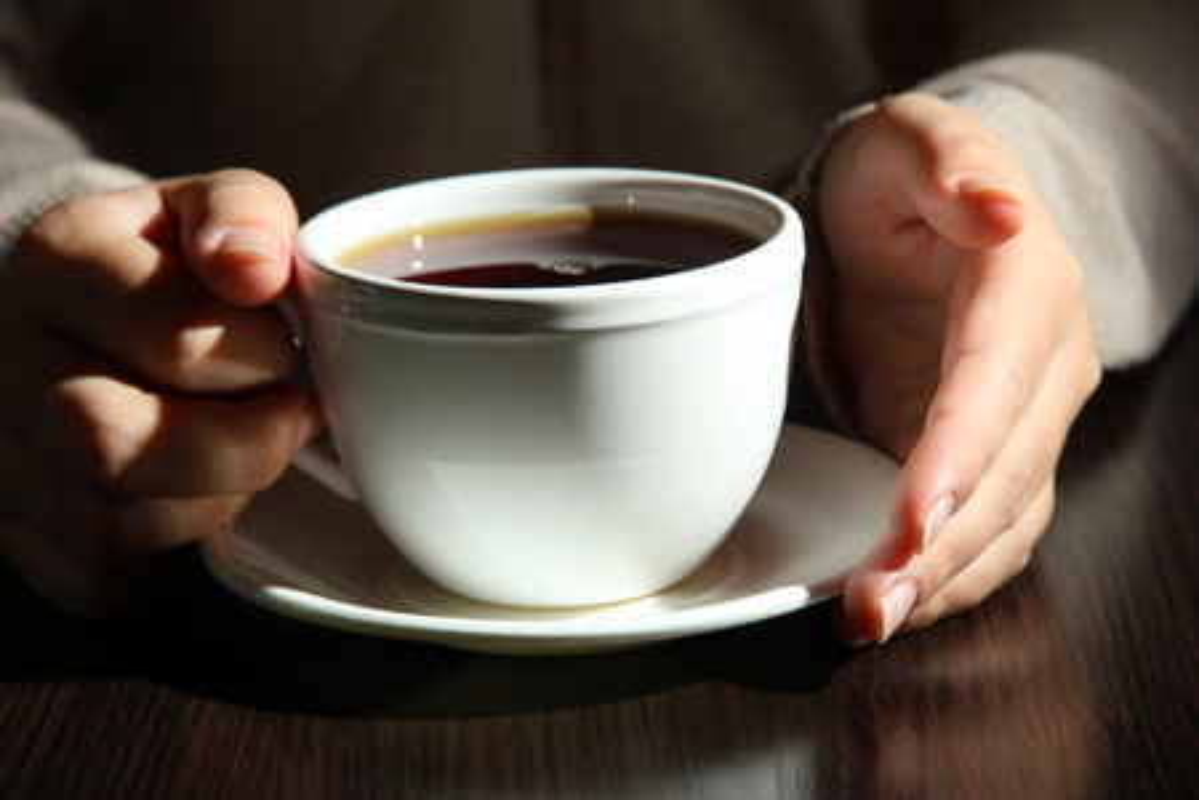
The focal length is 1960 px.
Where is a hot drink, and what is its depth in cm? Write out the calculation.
Location: (552, 246)
Opposite edges: (345, 257), (755, 241)
Size in the image = √((755 − 345)² + (257 − 241)²) = 410 px
Physical size ≈ 9.0 cm
Depth = focal length × physical size / size in the image = 1960 × 9.0 / 410 = 43.0 cm
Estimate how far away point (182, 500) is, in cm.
42.5
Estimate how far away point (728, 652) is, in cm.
39.7
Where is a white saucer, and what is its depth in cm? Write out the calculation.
Location: (720, 596)
Opposite edges: (225, 585), (885, 526)
Size in the image = √((885 − 225)² + (585 − 526)²) = 663 px
Physical size ≈ 14.0 cm
Depth = focal length × physical size / size in the image = 1960 × 14.0 / 663 = 41.4 cm
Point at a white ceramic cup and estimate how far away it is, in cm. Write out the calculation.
Location: (552, 388)
Opposite edges: (323, 393), (787, 382)
Size in the image = √((787 − 323)² + (393 − 382)²) = 464 px
Physical size ≈ 8.9 cm
Depth = focal length × physical size / size in the image = 1960 × 8.9 / 464 = 37.6 cm
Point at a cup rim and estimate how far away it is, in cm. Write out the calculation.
Location: (542, 302)
Opposite edges: (297, 270), (803, 244)
Size in the image = √((803 − 297)² + (270 − 244)²) = 507 px
Physical size ≈ 9.5 cm
Depth = focal length × physical size / size in the image = 1960 × 9.5 / 507 = 36.7 cm
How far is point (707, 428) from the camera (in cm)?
38.2
